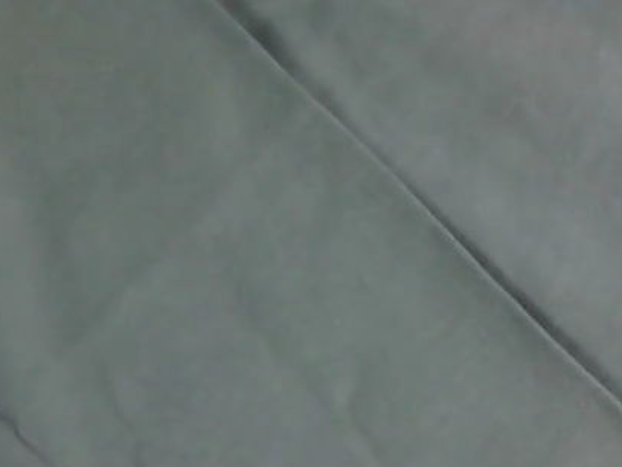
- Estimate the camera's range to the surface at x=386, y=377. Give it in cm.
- About 31 centimeters
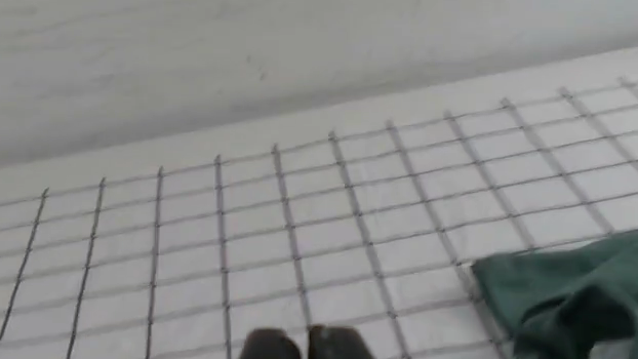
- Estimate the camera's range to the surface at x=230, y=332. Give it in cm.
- About 54 centimeters
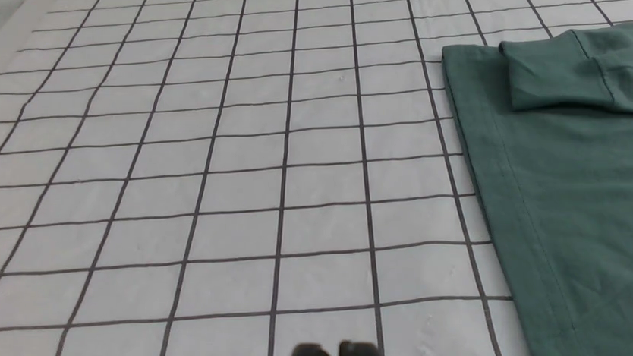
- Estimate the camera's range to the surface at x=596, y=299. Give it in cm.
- About 30 centimeters
